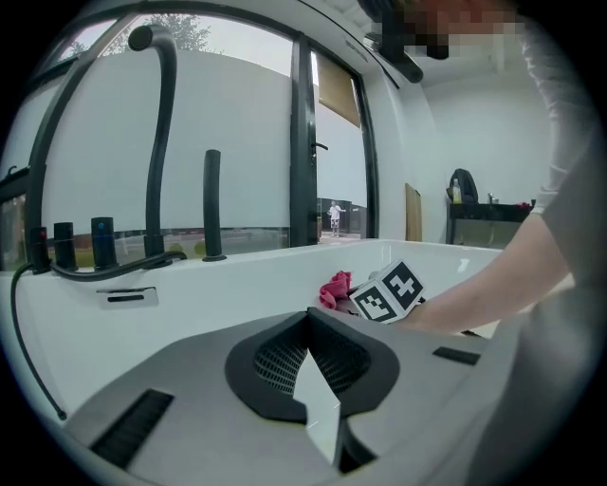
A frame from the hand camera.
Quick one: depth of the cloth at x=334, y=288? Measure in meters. 0.304m
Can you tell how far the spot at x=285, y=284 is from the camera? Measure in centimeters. 27.3cm
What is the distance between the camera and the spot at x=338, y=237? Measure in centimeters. 110.4cm
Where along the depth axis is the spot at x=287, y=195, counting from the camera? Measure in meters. 0.821m
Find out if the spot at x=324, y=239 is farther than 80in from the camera no
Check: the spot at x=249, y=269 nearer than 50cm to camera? yes
